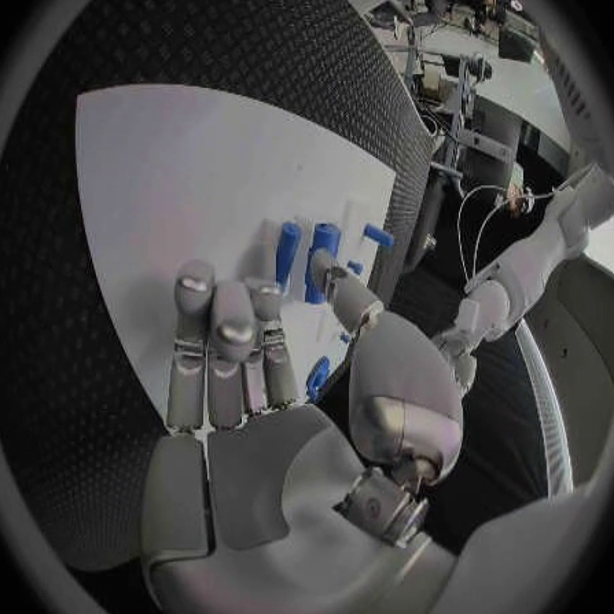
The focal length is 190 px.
farther-by the cylinder near (327, 236) vs the spot at (192, 216):
5.9 cm
the cylinder near (327, 236) → the spot at (203, 220) length:
9.4 cm
line length the spot at (333, 171) to the spot at (410, 198):
38.1 cm
the spot at (426, 234) distance from viewpoint:
125.8 cm
measured depth of the spot at (140, 271):
7.5 cm
the spot at (203, 220) observed depth:
9.4 cm
viewer distance to the spot at (333, 171):
15.9 cm
